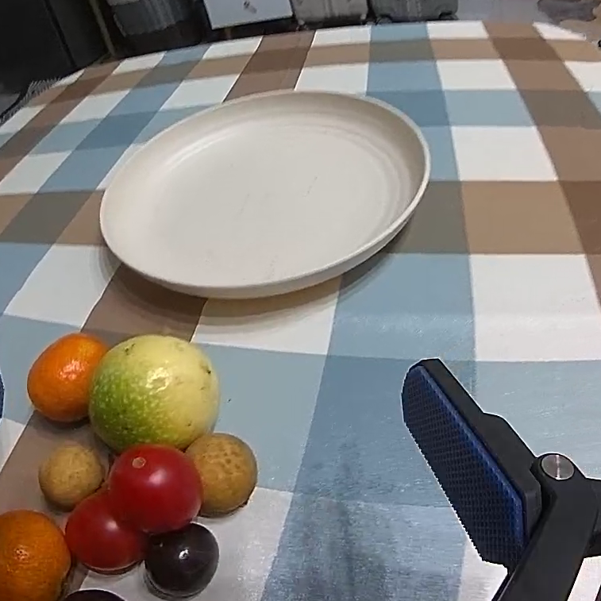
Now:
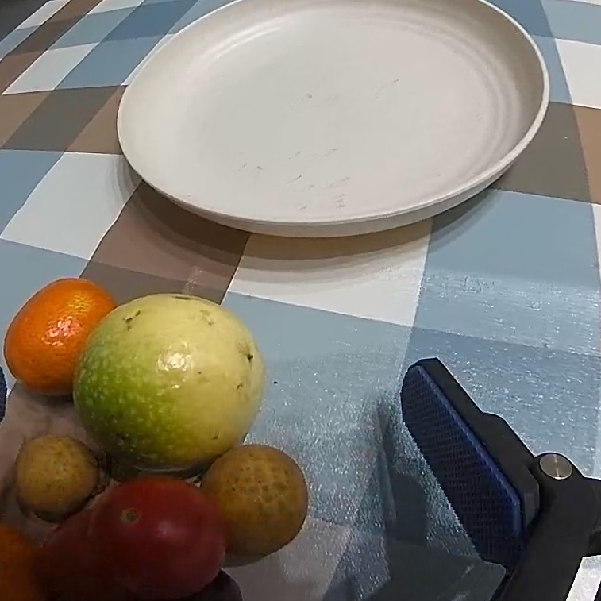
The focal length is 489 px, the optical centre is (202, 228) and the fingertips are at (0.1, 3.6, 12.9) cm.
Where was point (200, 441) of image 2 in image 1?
[179, 427]
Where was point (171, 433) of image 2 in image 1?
[159, 420]
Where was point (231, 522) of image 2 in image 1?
[203, 480]
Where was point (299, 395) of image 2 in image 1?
[246, 407]
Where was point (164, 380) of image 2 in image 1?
[154, 384]
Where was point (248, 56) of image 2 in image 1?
[200, 164]
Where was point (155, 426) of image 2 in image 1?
[148, 416]
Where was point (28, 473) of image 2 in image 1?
[52, 471]
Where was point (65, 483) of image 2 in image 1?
[81, 475]
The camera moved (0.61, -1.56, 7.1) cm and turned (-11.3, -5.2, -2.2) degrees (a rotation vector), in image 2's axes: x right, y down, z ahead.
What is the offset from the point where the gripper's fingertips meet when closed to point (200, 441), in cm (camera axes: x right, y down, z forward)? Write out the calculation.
In image 1: (179, 427)
Lens distortion: significant, but it mostly cancels in the depth
Corrected for the turn = (179, 427) rotated by (11.3, 5.2, 2.2) degrees = (218, 321)
Parallax in y = 321 - 441 = -120 px
Pixels from centre = 321 - 228 = 93 px
Depth = (focal length * move down - pixels from centre * move ahead) / parallax = (489 * (-1.56) - 93 * 7.1) / (-120) = (-762.84 - 660.3) / (-120) = -1423.14 / (-120) = 11.9 cm
Right of the camera ~ 0.0 cm
Down from the camera ~ 5.5 cm
Offset = (right, down, depth) - fingertips = (0.0, 5.5, 11.9) - (0.1, 3.6, 12.9) = (-0.1, 1.9, -1.0) cm
Would the fingertips close on that exact spot? maybe
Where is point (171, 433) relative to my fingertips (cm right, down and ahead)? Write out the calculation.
In image 1: (159, 420)
Lens distortion: significant, but it mostly cancels in the depth
Corrected for the turn = (159, 420) rotated by (11.3, 5.2, 2.2) degrees = (200, 314)
Parallax in y = 314 - 433 = -119 px
Pixels from centre = 314 - 228 = 86 px
Depth = (focal length * move down - pixels from centre * move ahead) / parallax = (489 * (-1.56) - 86 * 7.1) / (-119) = (-762.84 - 610.6) / (-119) = -1373.44 / (-119) = 11.5 cm
Right of the camera ~ -0.8 cm
Down from the camera ~ 5.1 cm
Offset = (right, down, depth) - fingertips = (-0.8, 5.1, 11.5) - (0.1, 3.6, 12.9) = (-0.9, 1.5, -1.4) cm
Would the fingertips close on that exact spot? maybe
